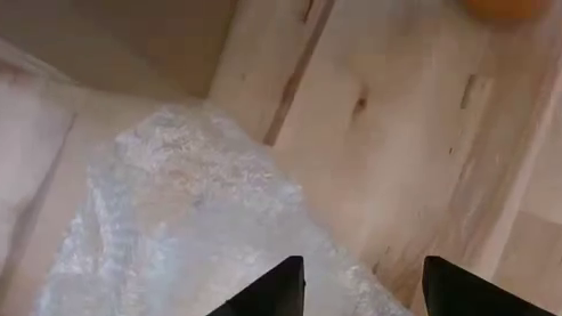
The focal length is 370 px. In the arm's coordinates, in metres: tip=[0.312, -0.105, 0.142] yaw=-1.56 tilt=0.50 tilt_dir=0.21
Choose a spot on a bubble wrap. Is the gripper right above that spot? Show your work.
Bubble wrap: pixel (192, 218)
Spot straight below the gripper: (373, 267)
Error right in the picture ≈ -0.137 m
Error up in the picture ≈ 0.037 m
Picture right, in the arm's axes = (cos(yaw), sin(yaw)) = (cos(-1.56), sin(-1.56)) = (0.011, -1.000)
Picture up, in the arm's axes = (-sin(yaw), cos(yaw)) = (1.000, 0.011)
Move = error right · picture right + error up · picture up = -0.137 · (0.011, -1.000) + 0.037 · (1.000, 0.011) = (0.035, 0.137) m
New position = tip + move = (0.312, -0.105) + (0.035, 0.137) = (0.347, 0.032) m
Distance to move = √(0.035² + 0.137²) = 0.141 m
Lined up (within 0.02 m)? 0.141 ≥ 0.02, so no
